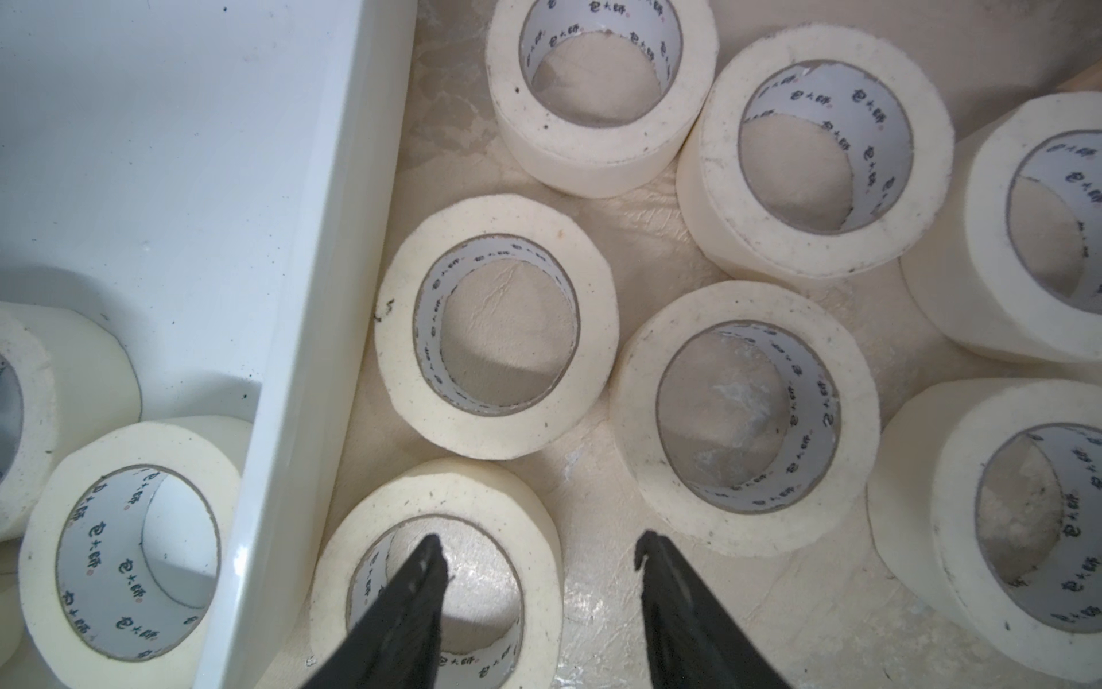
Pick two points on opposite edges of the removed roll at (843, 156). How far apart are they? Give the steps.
Real span ≈ 12.0 cm
Edge pixels: (686, 142), (951, 166)
Span in the image = sqrt((951 - 686)^2 + (166 - 142)^2) = 266 px
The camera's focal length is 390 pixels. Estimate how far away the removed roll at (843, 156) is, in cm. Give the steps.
Depth = focal length * real span / span in the image = 390 * 12.0 / 266 = 17.6 cm
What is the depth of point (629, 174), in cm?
19.8
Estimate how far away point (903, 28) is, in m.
0.22
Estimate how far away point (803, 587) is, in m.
0.20
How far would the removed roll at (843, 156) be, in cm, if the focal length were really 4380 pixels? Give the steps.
Depth = focal length * real span / span in the image = 4380 * 12.0 / 266 = 197.6 cm
